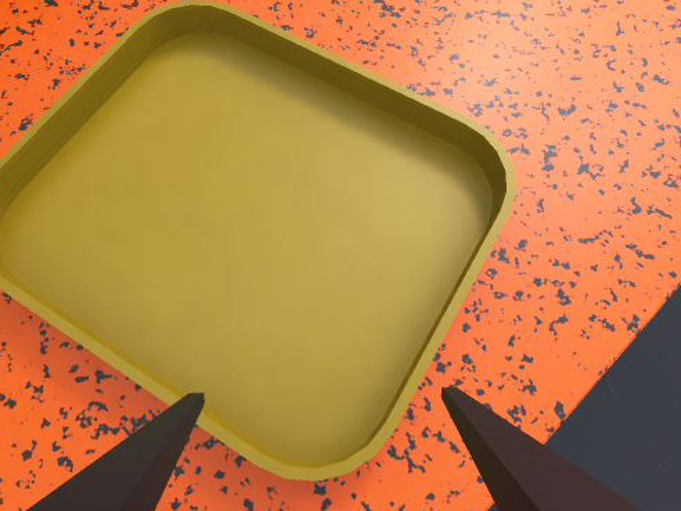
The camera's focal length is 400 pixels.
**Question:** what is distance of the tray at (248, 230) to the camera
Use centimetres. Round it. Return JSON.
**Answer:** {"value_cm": 26}

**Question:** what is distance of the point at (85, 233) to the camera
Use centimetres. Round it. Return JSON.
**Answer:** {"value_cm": 26}

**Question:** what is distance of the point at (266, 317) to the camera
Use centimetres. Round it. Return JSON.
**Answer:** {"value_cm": 24}

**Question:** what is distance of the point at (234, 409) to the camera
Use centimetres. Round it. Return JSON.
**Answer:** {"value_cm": 22}

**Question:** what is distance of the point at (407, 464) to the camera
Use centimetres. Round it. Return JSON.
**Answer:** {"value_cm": 21}

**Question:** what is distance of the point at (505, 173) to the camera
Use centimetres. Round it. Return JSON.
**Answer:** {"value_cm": 26}

